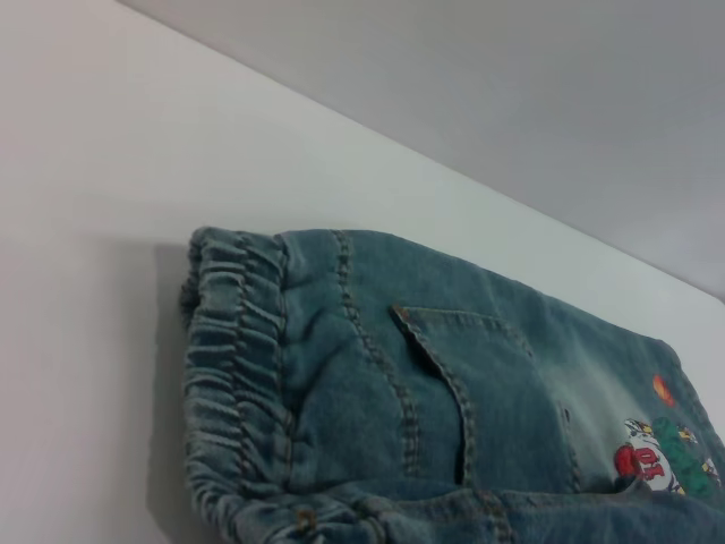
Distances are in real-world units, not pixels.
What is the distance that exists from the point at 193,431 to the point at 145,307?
63 mm

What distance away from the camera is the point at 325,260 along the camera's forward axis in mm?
309

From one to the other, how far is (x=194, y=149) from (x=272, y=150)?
0.177ft

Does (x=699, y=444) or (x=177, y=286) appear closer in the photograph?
(x=177, y=286)

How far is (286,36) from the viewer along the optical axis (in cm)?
38.9

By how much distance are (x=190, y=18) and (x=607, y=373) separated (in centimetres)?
34.5

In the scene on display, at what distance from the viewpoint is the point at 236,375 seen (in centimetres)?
23.8

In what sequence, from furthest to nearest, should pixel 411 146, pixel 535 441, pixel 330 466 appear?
pixel 411 146, pixel 535 441, pixel 330 466

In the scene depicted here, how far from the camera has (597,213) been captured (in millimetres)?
601

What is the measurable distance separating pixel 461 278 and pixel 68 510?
0.246 meters

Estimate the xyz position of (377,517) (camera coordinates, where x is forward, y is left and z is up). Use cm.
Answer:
(21.9, -0.7, -7.6)

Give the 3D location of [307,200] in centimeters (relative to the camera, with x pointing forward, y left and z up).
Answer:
(37.0, 2.5, 4.0)

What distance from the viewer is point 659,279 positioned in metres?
0.703

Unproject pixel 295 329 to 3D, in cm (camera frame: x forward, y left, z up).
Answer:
(27.2, 2.4, -2.1)

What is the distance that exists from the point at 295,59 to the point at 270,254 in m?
0.176

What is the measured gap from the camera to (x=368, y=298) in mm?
320

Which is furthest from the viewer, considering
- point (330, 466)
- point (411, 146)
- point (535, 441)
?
point (411, 146)

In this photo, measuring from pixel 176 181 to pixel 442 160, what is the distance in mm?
245

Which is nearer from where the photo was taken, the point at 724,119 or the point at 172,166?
the point at 172,166

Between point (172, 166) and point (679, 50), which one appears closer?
point (172, 166)

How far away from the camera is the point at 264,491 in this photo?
21.7 centimetres

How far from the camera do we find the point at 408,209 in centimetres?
43.9

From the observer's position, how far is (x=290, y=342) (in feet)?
0.875
